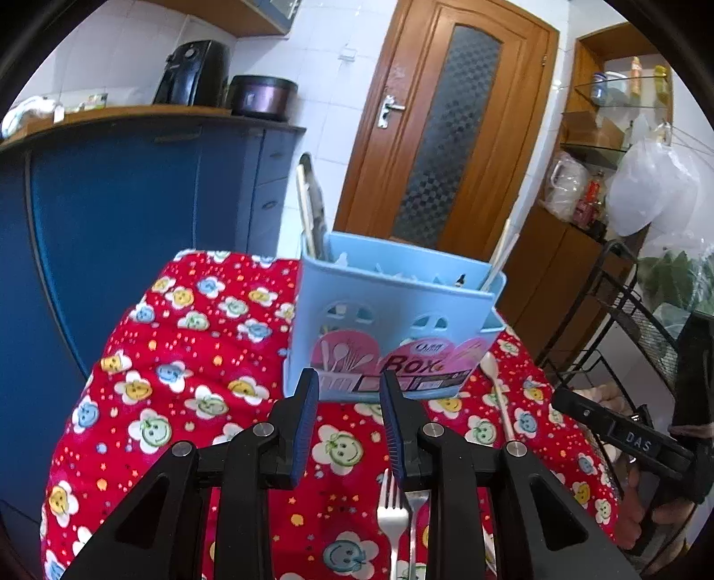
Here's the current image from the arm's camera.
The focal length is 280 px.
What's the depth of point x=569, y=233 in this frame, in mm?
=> 774
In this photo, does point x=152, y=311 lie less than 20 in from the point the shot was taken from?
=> Yes
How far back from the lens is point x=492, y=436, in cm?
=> 23.2
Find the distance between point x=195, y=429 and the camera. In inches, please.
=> 6.7
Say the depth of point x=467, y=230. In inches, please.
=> 51.8
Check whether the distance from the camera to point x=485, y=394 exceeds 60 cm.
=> No
